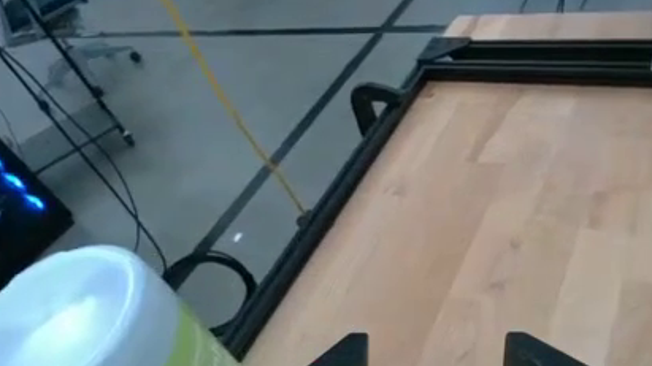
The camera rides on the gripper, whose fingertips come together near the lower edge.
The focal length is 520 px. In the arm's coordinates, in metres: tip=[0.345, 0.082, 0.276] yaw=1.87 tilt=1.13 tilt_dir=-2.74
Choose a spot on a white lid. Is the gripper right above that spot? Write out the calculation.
White lid: at (42, 349)
Where the gripper would land: below the image
Gap right in the image ~ -0.193 m
Gap up in the image ~ 0.074 m
Image right, in the arm's axes = (cos(yaw), sin(yaw)) = (cos(1.87), sin(1.87)) = (-0.295, 0.956)
Image up, in the arm's axes = (-sin(yaw), cos(yaw)) = (-0.956, -0.295)
Move = gap right * image right + gap up * image up = -0.193 * (-0.295, 0.956) + 0.074 * (-0.956, -0.295) = (-0.014, -0.206) m
New position = tip + move = (0.345, 0.082) + (-0.014, -0.206) = (0.331, -0.124) m
Distance to move = sqrt((-0.014)**2 + (-0.206)**2) = 0.206 m
Lined up (within 0.02 m)? 0.206 >= 0.02, so no
